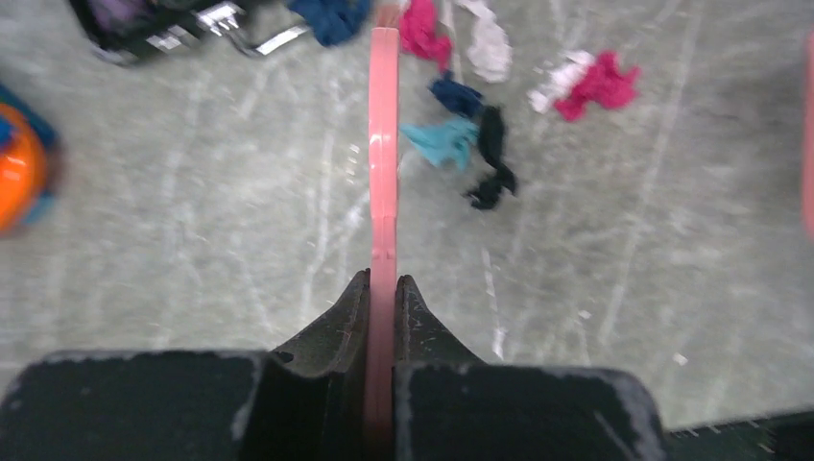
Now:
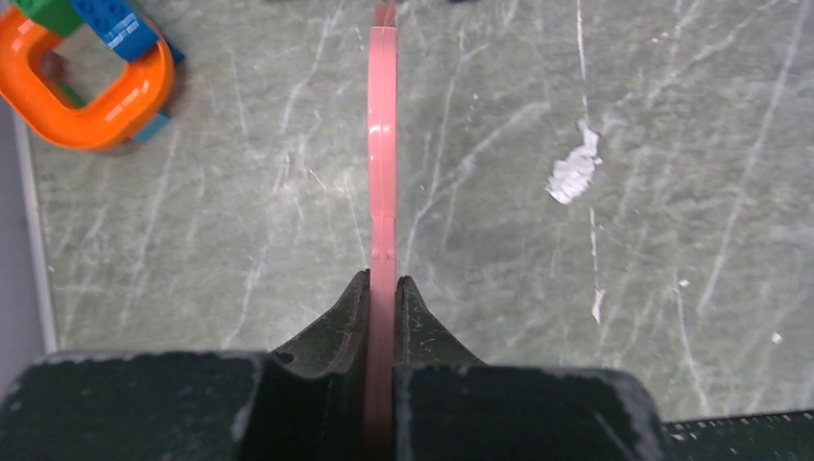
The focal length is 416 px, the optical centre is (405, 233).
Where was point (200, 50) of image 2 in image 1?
[74, 126]
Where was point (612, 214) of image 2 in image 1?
[507, 253]
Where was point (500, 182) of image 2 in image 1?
hidden
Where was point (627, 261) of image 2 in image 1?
[525, 298]
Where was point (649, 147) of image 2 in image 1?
[540, 182]
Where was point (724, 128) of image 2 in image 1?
[616, 156]
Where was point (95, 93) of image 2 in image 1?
out of view
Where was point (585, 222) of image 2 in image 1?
[479, 263]
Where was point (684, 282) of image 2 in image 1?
[585, 314]
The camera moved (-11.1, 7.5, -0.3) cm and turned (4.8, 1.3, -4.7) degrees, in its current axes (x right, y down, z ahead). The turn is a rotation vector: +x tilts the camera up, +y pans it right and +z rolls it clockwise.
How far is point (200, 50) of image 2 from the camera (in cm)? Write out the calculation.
Same point in image 1: (74, 126)
Lens distortion: small
Without the rotation = (74, 126) rotated by (-4.8, -1.3, 4.7) degrees = (74, 134)
Parallax in x = 74 - 200 = -126 px
Pixels from centre = 74 - 405 = -331 px
Depth = (focal length × move right - pixels from centre × move ahead) / parallax = (416 × (-11.1) - (-331) × (-0.3)) / (-126) = (-4617.6 - 99.3) / (-126) = -4716.9 / (-126) = 37.4 cm
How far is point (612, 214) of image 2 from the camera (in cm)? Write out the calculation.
Same point in image 1: (507, 253)
Lens distortion: small
Without the rotation = (507, 253) rotated by (-4.8, -1.3, 4.7) degrees = (494, 296)
Parallax in x = 494 - 612 = -118 px
Pixels from centre = 494 - 405 = 89 px
Depth = (focal length × move right - pixels from centre × move ahead) / parallax = (416 × (-11.1) - 89 × (-0.3)) / (-118) = (-4617.6 - (-26.7)) / (-118) = -4590.9 / (-118) = 38.9 cm
